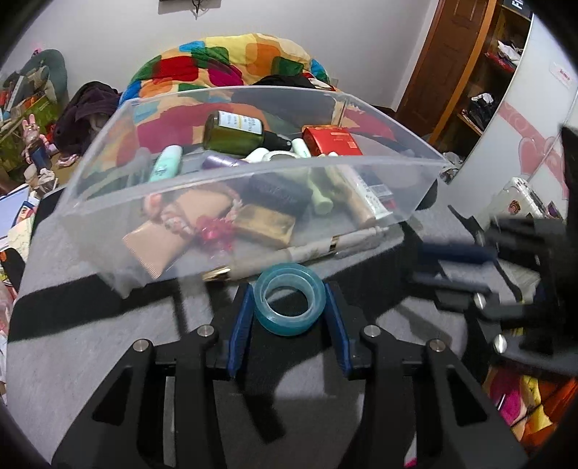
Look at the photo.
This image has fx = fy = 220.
- camera to pixel [350, 268] distance pls
Tell me briefly.
- Looks like 0.151 m.
- Camera-to-teal tape roll at [289, 298] range? Answer in a sentence.
- I'd estimate 0.131 m.
- What depth does the camera see pixel [243, 114] at? Tell me briefly.
- Roughly 0.207 m from the viewpoint.
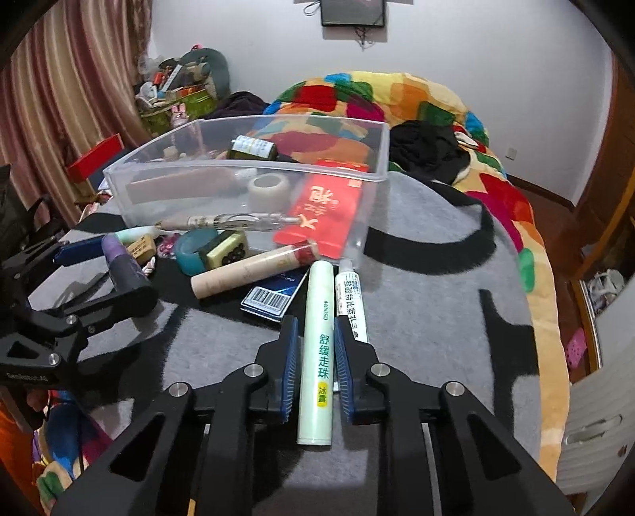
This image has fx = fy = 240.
- camera to pixel [304, 145] distance pls
Tell me briefly.
- Looks like 0.268 m.
- Camera-to-grey blanket at [437, 286] range? Answer in a sentence.
- I'd estimate 0.160 m.
- What depth does the camera see the white tube at [351, 304] at? Tell me briefly.
- Roughly 0.134 m from the viewpoint.
